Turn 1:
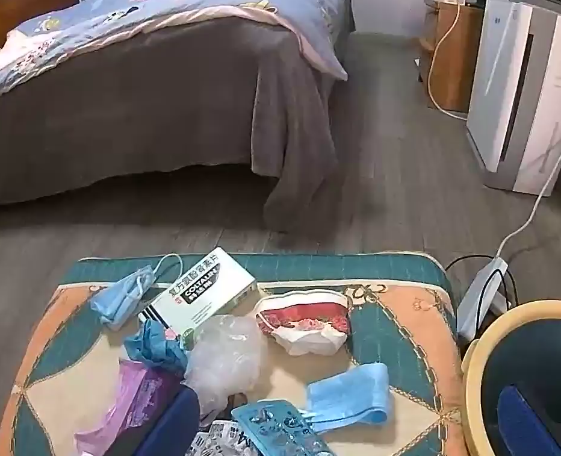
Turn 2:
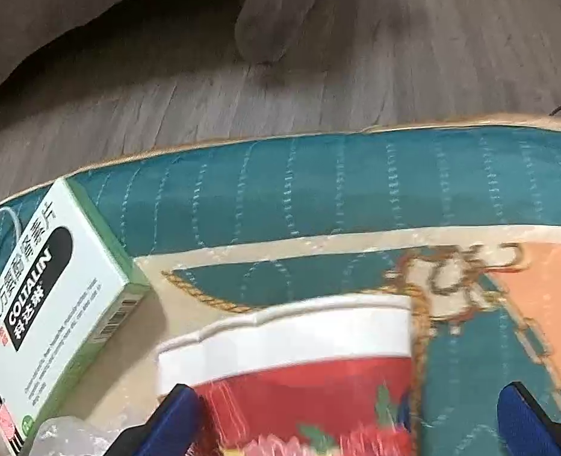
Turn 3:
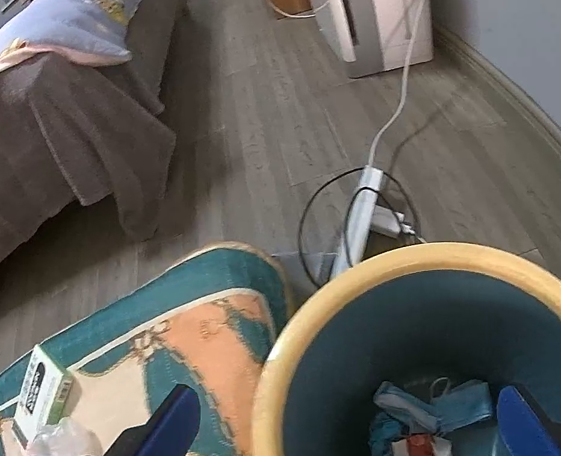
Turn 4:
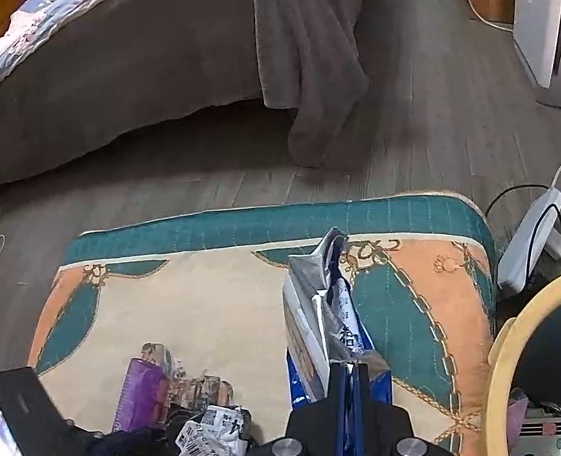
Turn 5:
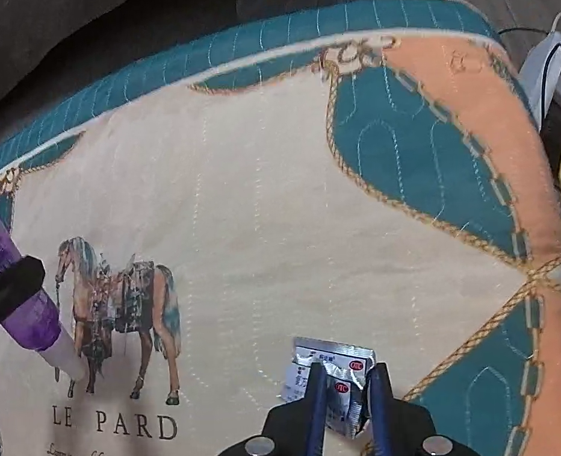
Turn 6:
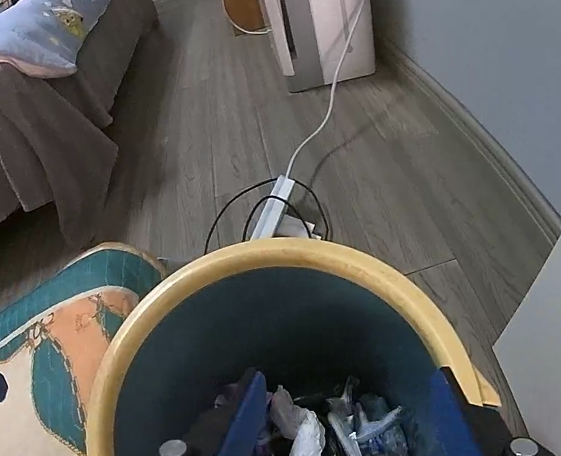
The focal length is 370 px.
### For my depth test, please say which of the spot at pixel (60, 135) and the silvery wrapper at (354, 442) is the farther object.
the spot at pixel (60, 135)

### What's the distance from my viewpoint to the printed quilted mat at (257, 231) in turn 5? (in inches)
7.5 inches

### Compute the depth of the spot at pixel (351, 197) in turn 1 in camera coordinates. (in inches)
38.2 inches

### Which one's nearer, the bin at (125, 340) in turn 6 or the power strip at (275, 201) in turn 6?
the bin

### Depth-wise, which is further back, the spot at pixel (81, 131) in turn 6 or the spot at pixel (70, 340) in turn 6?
the spot at pixel (81, 131) in turn 6

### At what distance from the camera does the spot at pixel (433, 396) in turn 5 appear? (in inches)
5.1 inches

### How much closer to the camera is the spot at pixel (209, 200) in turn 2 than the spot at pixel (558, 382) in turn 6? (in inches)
3.9 inches

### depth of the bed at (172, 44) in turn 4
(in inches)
27.4 inches

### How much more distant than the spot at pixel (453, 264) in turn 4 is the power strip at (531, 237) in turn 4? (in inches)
6.6 inches

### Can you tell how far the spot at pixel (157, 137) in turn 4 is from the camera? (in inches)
42.7 inches

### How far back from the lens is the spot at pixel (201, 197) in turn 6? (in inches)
29.5 inches

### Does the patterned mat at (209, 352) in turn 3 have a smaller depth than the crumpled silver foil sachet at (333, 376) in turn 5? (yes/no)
no

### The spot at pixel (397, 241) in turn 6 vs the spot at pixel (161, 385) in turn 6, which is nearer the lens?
the spot at pixel (161, 385) in turn 6

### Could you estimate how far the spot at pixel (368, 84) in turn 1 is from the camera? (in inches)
70.5 inches

